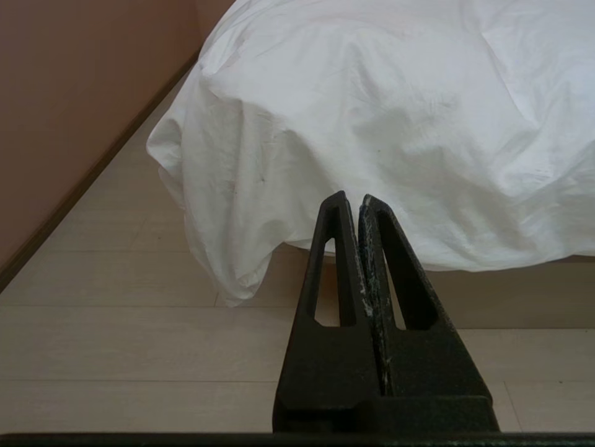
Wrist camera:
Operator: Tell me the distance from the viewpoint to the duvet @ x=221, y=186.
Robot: Estimated at 56.3 centimeters.
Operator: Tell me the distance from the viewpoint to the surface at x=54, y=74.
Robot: Estimated at 126.5 centimeters.
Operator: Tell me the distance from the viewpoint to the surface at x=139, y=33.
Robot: Estimated at 175.8 centimeters.
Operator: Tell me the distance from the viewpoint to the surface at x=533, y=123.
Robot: Estimated at 48.0 centimeters.
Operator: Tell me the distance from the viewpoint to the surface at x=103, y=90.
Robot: Estimated at 151.4 centimeters.
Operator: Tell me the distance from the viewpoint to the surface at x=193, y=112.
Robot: Estimated at 54.1 centimeters.
